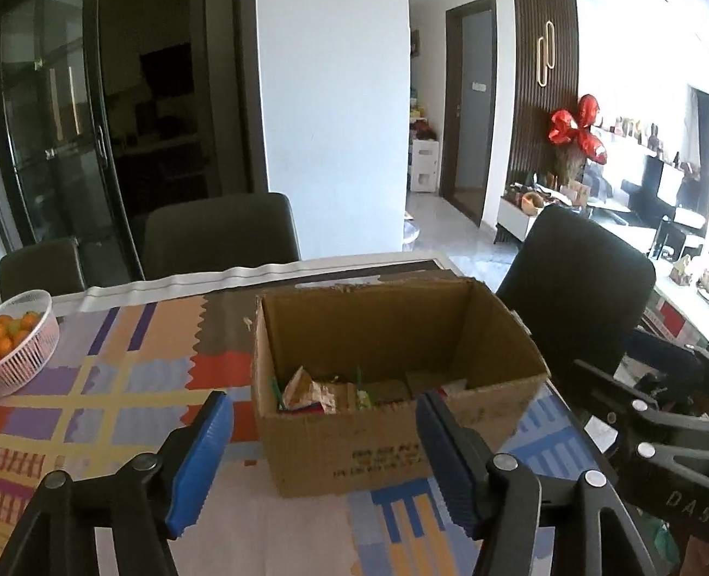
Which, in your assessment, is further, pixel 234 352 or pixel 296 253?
pixel 296 253

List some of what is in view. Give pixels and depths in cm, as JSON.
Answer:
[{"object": "cardboard box", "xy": [398, 375], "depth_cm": 40.4}, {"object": "patterned tablecloth", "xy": [109, 408], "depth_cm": 34.0}]

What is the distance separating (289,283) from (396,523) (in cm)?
45.2

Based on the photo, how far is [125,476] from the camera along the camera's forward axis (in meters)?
0.06

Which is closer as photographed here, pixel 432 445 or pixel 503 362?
pixel 432 445

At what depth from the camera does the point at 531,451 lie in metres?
0.32

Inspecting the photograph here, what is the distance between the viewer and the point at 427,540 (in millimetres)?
242

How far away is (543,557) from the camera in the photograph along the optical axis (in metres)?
0.21

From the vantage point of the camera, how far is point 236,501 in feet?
0.88

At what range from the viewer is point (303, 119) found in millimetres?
1181

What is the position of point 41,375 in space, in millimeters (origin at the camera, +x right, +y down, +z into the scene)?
(-525, 138, 364)

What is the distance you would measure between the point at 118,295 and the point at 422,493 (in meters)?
0.66

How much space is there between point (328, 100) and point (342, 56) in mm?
196

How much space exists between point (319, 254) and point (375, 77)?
820 mm

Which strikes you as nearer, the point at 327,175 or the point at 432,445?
the point at 432,445

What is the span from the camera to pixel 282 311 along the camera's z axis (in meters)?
0.32

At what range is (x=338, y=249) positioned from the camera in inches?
59.85

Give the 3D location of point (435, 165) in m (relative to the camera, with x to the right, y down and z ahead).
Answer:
(0.888, -1.336, 3.397)
